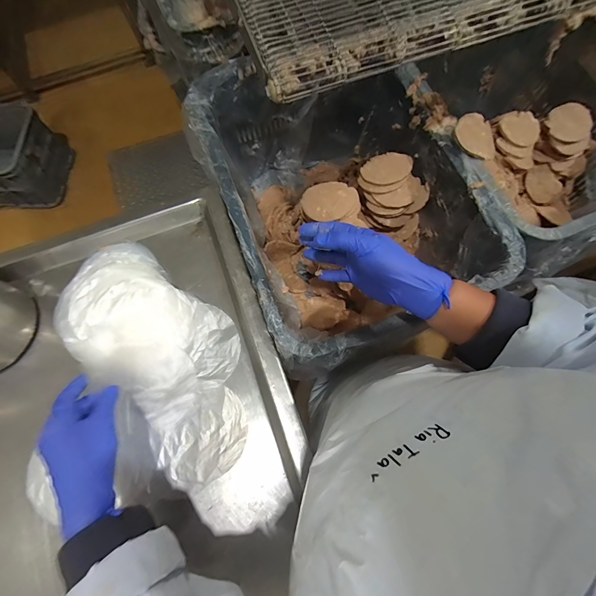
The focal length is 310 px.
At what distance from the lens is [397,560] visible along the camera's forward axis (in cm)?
14.9

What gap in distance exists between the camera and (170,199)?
111.9cm

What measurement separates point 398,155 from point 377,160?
0.114 feet

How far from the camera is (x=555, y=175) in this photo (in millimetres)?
594

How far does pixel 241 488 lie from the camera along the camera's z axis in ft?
1.268

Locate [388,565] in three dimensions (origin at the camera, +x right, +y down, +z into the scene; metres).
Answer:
(0.044, 0.130, 0.149)

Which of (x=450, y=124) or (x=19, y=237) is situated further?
(x=19, y=237)

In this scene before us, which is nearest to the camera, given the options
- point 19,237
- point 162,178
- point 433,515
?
point 433,515

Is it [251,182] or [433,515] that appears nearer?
[433,515]

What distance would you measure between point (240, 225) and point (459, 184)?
1.103ft

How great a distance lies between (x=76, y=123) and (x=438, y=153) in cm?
198.7

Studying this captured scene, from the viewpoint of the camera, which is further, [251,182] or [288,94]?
[251,182]

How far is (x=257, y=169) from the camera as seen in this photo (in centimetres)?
71.8

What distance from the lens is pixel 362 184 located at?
20.69 inches

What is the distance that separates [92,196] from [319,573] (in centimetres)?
182.0

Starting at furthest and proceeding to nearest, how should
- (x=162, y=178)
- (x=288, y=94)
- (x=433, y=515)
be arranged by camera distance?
(x=162, y=178) → (x=288, y=94) → (x=433, y=515)

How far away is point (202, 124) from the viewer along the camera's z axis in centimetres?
49.8

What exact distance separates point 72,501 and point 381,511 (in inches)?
11.27

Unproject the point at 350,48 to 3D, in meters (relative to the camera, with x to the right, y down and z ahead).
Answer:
(0.055, -0.259, 0.321)

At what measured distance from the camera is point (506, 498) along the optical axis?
5.84 inches

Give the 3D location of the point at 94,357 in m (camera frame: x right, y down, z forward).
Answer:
(-0.264, 0.077, 0.401)

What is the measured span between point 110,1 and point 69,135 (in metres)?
0.666

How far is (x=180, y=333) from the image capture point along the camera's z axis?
0.425 metres
